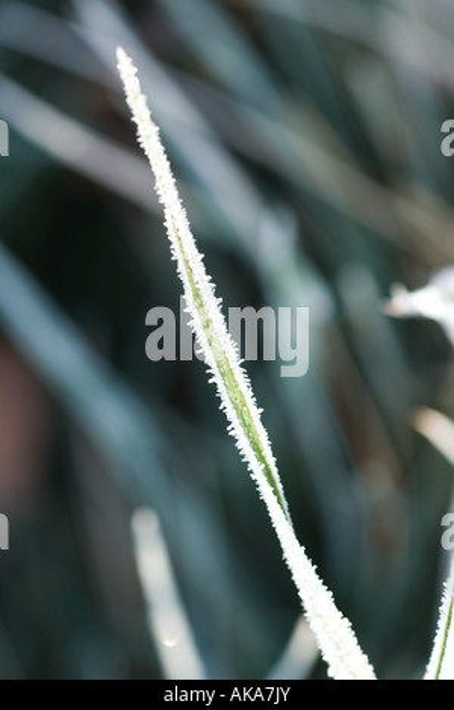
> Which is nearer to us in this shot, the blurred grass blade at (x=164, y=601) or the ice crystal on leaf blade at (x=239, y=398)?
The ice crystal on leaf blade
